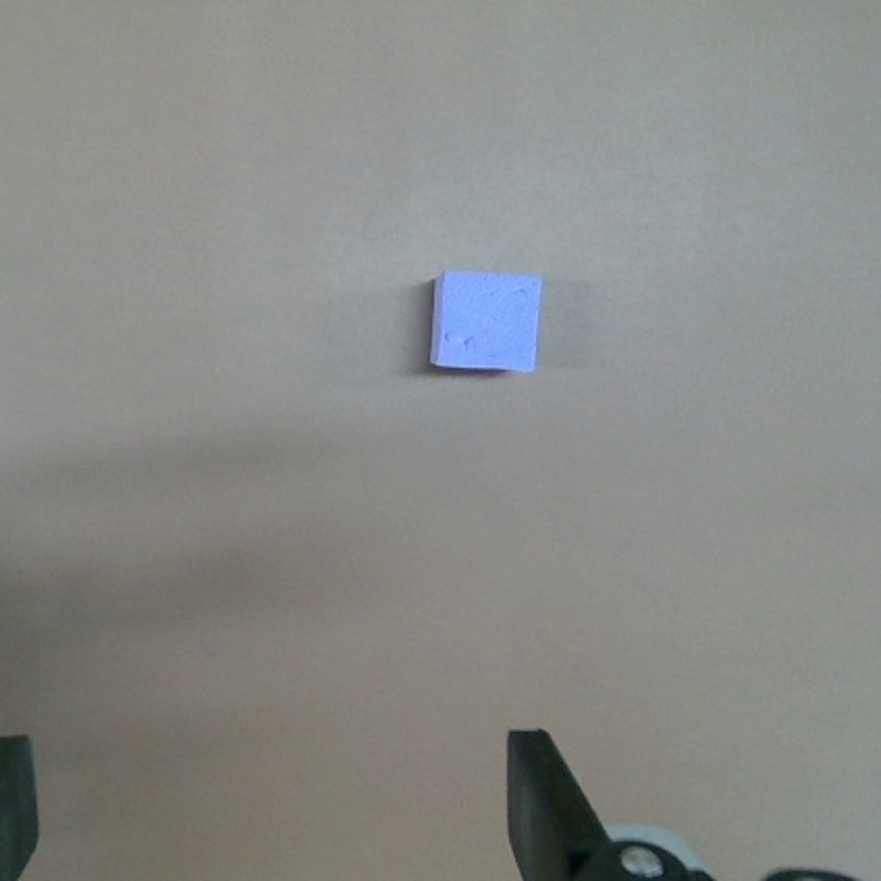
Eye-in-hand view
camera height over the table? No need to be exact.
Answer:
0.57 m
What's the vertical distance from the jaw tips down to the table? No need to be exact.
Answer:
0.41 m
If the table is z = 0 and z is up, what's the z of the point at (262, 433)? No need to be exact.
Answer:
0.00 m
